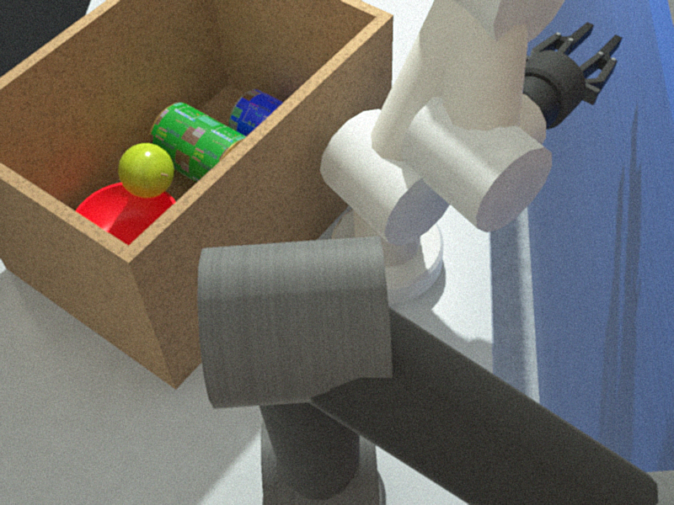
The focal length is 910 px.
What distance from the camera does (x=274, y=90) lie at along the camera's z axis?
112.2 cm

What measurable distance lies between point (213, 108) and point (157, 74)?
117mm

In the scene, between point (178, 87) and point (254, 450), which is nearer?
point (254, 450)

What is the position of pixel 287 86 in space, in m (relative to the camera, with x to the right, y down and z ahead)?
(-0.060, -0.201, 1.097)

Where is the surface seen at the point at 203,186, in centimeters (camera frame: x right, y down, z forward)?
(-11.6, -5.7, 78.8)

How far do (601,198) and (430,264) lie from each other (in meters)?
0.327

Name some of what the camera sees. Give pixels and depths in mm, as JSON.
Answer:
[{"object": "can", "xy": [192, 140], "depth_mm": 1024}]

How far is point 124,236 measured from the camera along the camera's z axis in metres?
1.029

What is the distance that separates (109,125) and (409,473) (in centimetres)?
50.8

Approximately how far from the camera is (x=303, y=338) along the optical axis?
1.431ft

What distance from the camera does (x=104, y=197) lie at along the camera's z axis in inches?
40.83

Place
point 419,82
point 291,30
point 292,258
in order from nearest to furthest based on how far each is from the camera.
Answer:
point 292,258
point 419,82
point 291,30

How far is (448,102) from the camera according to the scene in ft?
2.614

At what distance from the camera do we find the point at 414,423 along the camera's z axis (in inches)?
17.72

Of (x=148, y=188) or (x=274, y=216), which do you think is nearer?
(x=274, y=216)

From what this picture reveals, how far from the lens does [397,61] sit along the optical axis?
1197mm

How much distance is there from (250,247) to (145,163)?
1.797 feet

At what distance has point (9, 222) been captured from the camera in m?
0.879
